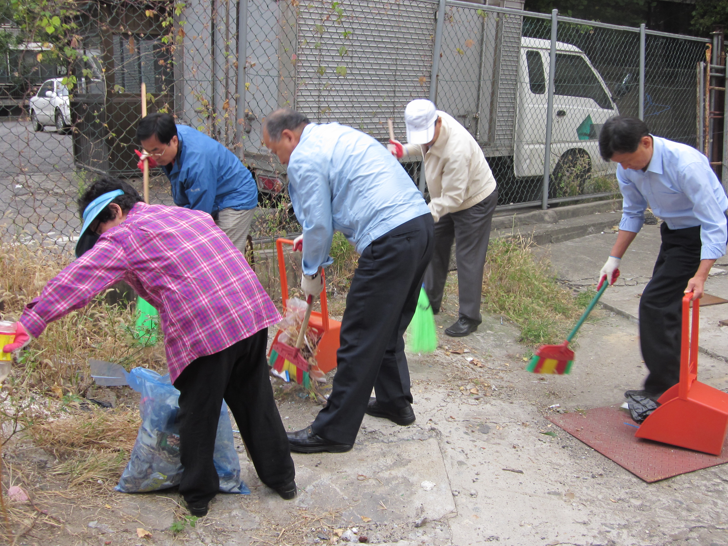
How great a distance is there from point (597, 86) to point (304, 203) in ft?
20.3

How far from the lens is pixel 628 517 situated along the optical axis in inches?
108

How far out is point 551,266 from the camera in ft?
19.9

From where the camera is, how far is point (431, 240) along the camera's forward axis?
3057mm

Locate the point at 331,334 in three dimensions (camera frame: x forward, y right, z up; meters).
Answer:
(3.73, -0.18, -0.35)

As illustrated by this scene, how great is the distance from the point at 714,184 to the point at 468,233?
167cm

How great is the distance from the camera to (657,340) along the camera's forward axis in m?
3.43

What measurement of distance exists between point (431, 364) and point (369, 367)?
1305 millimetres

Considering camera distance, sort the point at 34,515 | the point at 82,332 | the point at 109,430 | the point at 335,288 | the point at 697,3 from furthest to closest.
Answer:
1. the point at 697,3
2. the point at 335,288
3. the point at 82,332
4. the point at 109,430
5. the point at 34,515

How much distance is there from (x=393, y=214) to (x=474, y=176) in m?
1.70

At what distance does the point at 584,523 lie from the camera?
269 centimetres

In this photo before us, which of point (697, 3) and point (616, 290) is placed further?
point (697, 3)

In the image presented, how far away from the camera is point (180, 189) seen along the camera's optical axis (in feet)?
13.1

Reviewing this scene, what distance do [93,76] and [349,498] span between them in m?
3.76

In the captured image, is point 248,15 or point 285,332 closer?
point 285,332

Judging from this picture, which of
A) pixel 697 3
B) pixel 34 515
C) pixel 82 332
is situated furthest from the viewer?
pixel 697 3

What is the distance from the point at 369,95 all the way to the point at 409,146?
8.66ft

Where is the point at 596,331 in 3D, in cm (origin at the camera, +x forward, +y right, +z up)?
(489, 171, -43)

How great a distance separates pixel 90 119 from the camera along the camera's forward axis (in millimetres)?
7562

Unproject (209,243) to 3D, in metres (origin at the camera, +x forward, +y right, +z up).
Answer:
(2.39, -0.56, 0.11)

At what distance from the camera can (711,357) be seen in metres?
4.42

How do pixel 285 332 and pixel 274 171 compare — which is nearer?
pixel 285 332

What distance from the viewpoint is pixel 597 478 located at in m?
3.03
